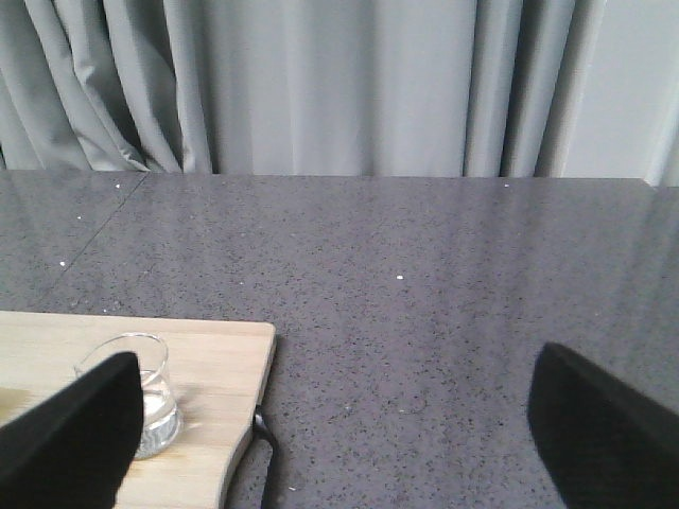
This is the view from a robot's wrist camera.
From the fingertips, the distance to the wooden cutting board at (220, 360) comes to 11.4 inches.
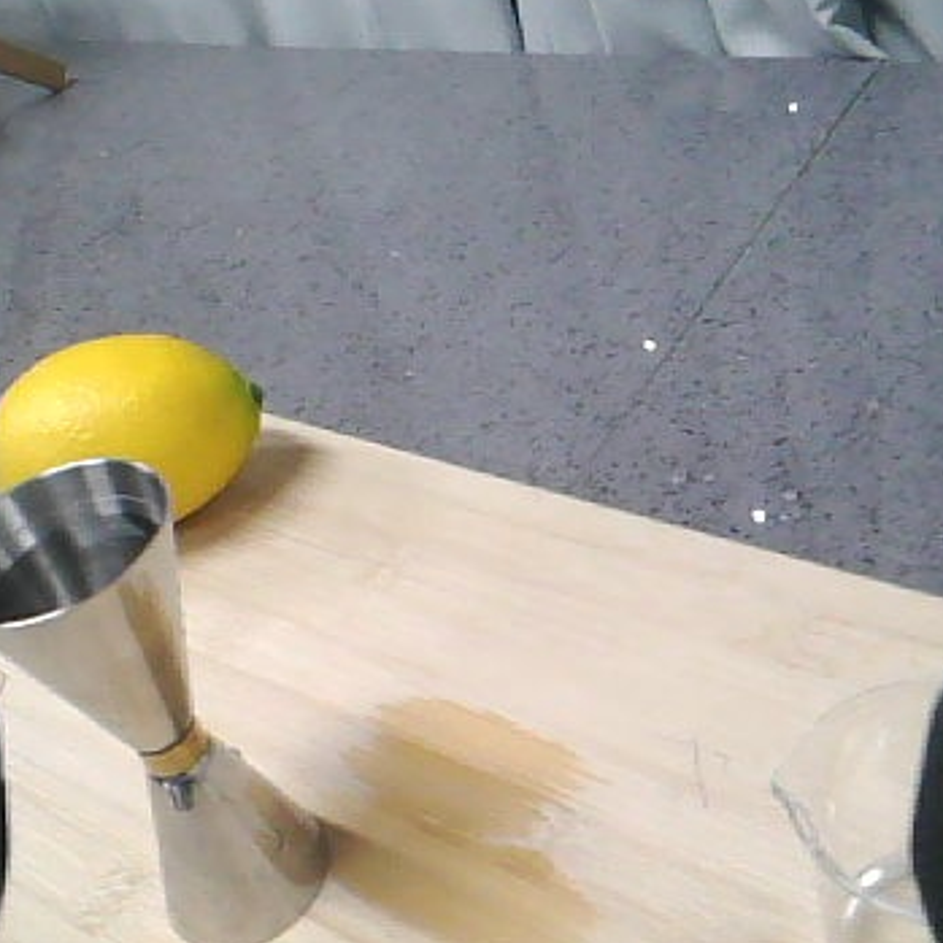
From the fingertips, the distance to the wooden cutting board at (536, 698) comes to 9.3 inches.
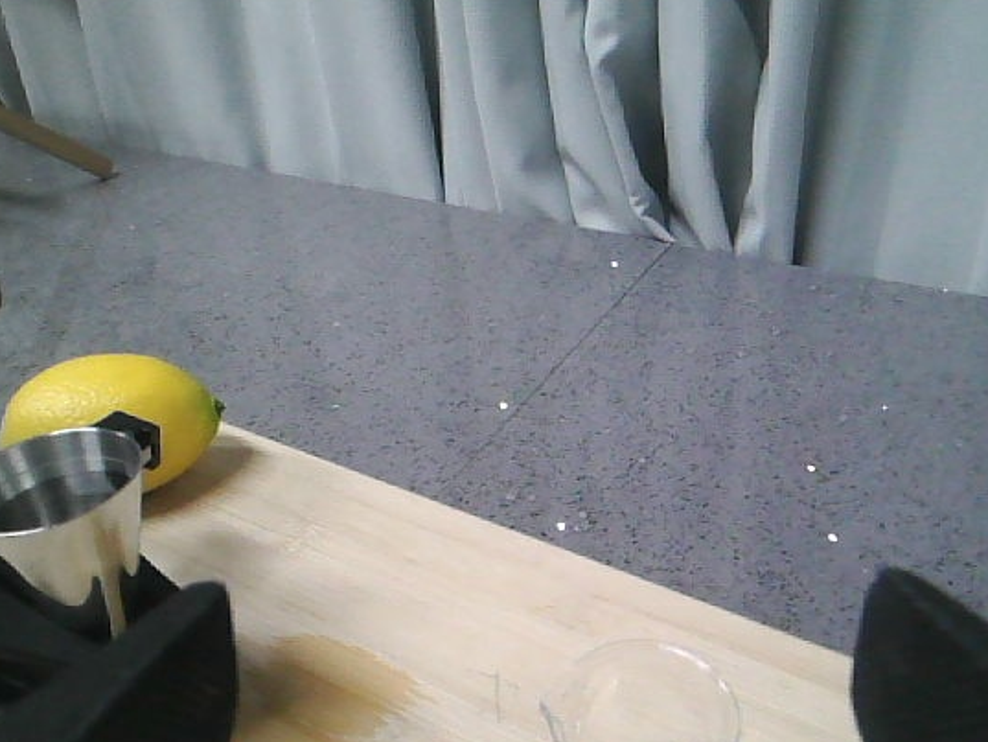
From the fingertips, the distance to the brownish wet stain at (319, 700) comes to 9.1 inches.
